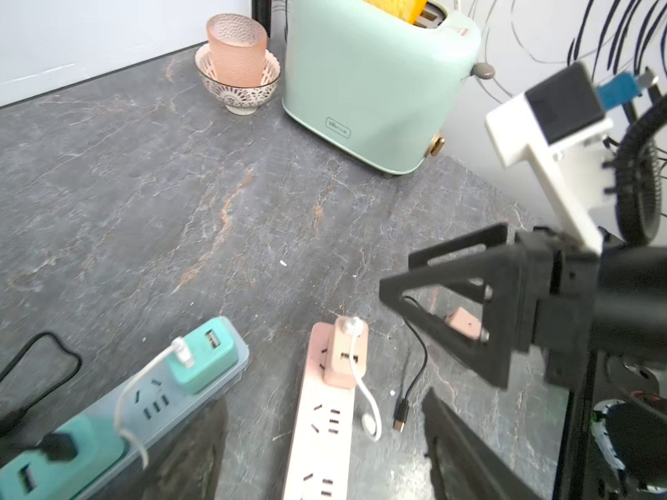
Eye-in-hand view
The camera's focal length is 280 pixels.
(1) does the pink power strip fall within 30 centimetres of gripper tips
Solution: Yep
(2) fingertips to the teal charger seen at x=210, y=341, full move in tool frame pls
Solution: 7.6 centimetres to the left, 4.8 centimetres down, 8.1 centimetres forward
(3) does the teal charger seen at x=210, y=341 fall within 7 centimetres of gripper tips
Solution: Nope
